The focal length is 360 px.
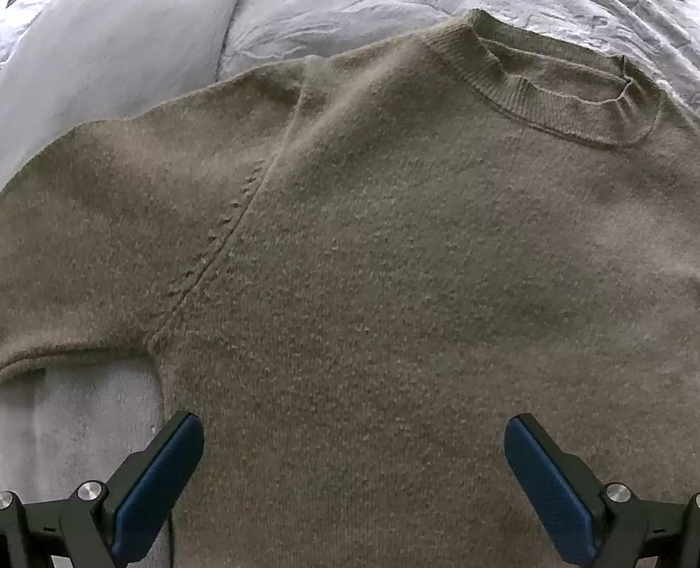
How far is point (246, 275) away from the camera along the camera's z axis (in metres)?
0.144

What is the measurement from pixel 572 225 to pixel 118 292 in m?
0.211

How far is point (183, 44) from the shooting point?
0.195m

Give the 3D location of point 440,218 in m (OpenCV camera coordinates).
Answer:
(0.037, -0.028, 0.145)

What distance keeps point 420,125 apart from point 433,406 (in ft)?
0.406

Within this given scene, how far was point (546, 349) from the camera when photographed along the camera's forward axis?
126mm

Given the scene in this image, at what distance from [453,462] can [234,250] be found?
0.400 ft

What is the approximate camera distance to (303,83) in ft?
0.566

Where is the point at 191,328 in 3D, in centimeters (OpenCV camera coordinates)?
(-6.6, 1.8, 14.0)

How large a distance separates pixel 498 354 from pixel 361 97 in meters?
0.132

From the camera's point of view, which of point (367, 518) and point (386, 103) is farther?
point (386, 103)

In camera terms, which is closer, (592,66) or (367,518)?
(367,518)

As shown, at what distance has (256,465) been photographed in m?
0.124

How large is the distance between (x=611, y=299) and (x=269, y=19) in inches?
10.56

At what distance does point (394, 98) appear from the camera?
159 millimetres

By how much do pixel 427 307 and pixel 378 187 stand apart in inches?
2.16

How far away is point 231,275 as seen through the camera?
145mm

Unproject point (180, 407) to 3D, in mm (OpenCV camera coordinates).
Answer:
(-70, 50, 131)

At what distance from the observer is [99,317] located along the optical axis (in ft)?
0.460

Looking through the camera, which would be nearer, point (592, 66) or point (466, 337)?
point (466, 337)

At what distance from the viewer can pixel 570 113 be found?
6.13 inches
